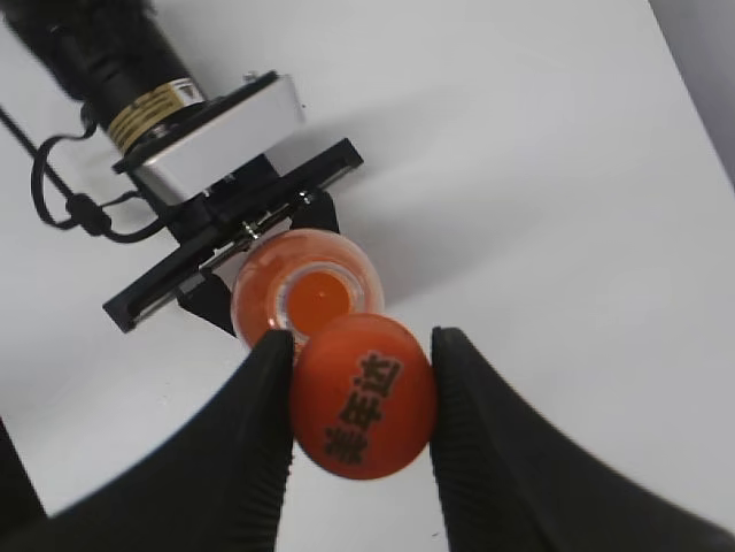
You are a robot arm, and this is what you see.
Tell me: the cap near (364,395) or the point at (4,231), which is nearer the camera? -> cap near (364,395)
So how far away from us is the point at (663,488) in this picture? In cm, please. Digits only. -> 41.5
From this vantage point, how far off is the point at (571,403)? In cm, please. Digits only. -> 41.4
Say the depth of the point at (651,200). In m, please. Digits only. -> 0.437
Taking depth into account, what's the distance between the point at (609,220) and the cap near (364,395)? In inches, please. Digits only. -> 14.9
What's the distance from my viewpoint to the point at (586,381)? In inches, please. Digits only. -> 16.4
